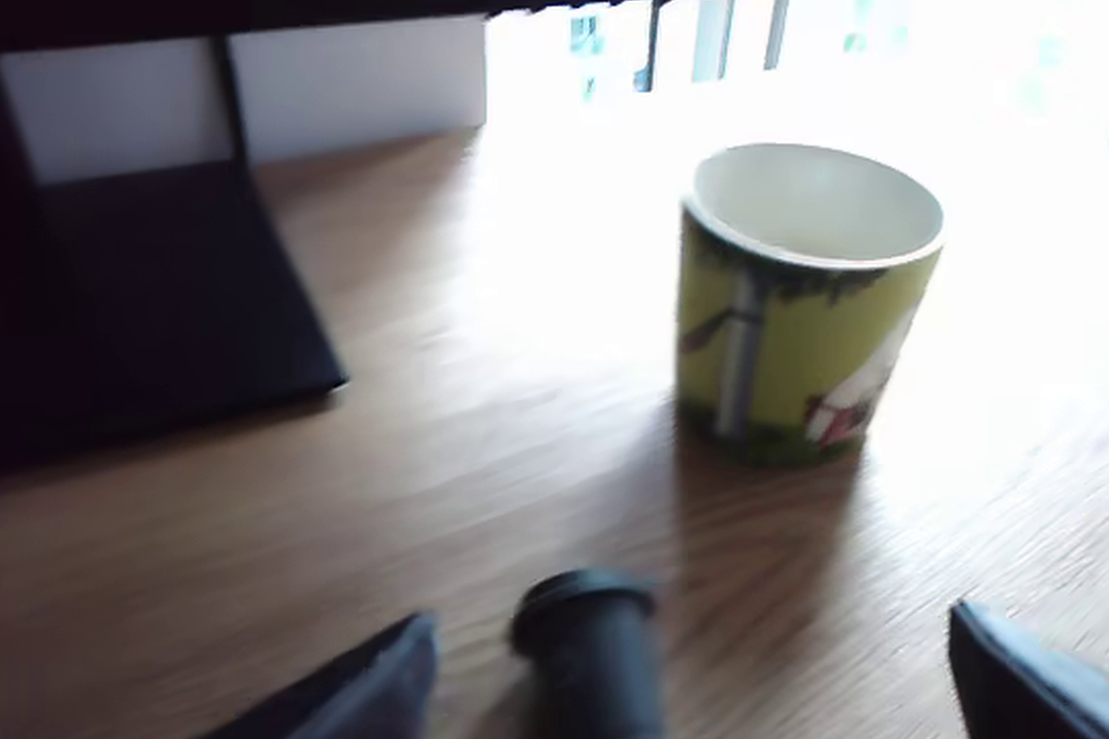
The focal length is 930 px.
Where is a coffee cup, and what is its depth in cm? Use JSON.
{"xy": [808, 300], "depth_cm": 26.1}
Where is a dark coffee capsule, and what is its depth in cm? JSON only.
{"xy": [596, 670], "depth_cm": 21.4}
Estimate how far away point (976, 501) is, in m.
0.30
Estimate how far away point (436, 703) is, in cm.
23.0
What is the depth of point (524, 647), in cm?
23.5
